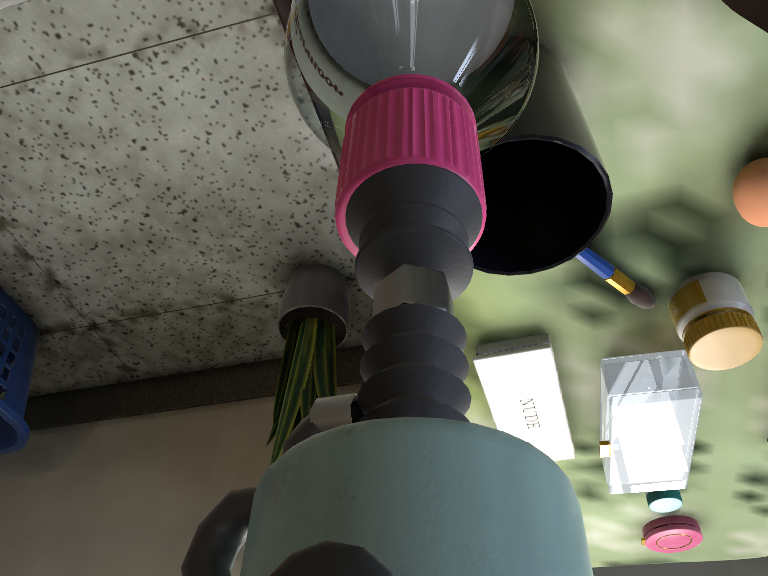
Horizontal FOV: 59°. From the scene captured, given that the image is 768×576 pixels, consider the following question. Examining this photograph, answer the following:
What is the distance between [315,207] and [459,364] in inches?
49.74

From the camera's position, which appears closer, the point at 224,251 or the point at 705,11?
the point at 705,11

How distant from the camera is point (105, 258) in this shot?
145.9cm

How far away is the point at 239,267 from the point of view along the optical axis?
1.466 m

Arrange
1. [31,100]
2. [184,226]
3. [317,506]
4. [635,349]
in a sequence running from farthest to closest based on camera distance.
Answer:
[184,226], [31,100], [635,349], [317,506]

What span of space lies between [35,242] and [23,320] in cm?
24.1

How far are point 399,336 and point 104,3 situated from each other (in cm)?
115.5

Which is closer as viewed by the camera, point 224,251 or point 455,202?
point 455,202

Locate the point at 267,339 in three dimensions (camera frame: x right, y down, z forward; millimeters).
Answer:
(-278, 123, 1634)

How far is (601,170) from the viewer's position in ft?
1.176

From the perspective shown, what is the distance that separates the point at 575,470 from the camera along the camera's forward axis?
0.810m

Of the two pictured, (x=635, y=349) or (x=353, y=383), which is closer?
(x=635, y=349)

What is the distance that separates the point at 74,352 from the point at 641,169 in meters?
1.546

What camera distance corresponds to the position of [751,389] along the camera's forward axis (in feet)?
2.245

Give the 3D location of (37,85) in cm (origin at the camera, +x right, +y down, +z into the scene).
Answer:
(-59.2, -34.6, 117.1)

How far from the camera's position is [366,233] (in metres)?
0.117

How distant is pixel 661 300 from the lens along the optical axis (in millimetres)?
598

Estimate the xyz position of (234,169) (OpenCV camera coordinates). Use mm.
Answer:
(-280, -222, 1283)

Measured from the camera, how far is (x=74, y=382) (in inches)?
70.18

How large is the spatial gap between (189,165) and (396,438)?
50.67 inches

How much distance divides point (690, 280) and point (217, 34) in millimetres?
841

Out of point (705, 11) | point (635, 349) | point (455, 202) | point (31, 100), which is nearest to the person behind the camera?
point (455, 202)

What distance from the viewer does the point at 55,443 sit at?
5.570ft
